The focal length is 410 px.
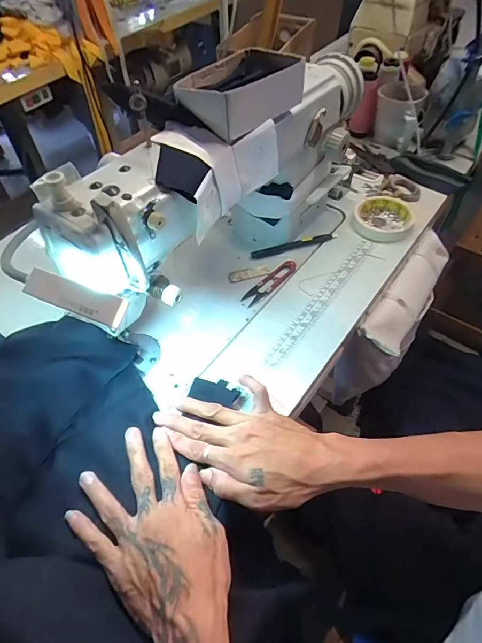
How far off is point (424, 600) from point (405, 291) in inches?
15.79

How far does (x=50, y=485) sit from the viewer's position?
412 mm

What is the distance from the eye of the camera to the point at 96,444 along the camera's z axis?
435 millimetres

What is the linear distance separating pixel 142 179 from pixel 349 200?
17.79 inches

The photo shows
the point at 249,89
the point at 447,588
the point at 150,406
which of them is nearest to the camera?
the point at 249,89

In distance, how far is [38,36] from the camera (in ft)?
3.95

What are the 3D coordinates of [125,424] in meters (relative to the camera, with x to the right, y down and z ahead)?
(-0.123, 0.110, 0.442)

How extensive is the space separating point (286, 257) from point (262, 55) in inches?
10.12

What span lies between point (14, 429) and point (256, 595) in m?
0.30

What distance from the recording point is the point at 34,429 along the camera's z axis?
44.7 centimetres

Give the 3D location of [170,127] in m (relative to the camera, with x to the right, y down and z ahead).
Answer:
(-0.073, -0.201, 0.428)

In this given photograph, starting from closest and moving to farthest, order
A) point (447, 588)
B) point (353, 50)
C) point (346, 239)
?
1. point (447, 588)
2. point (346, 239)
3. point (353, 50)

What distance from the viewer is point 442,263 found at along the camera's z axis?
667 mm

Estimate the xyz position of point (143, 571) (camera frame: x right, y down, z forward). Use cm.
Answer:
(-8.1, 20.6, 34.1)

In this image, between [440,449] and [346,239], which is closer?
[440,449]

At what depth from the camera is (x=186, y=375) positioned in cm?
49.8

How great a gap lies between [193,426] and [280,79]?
37.0cm

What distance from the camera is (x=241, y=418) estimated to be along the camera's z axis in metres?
0.43

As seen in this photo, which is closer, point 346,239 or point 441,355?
point 346,239

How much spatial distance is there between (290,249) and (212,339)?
0.641 feet

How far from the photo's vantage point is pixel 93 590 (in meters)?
0.35

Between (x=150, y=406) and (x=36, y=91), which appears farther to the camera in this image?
(x=36, y=91)

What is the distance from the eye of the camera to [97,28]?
48.88 inches
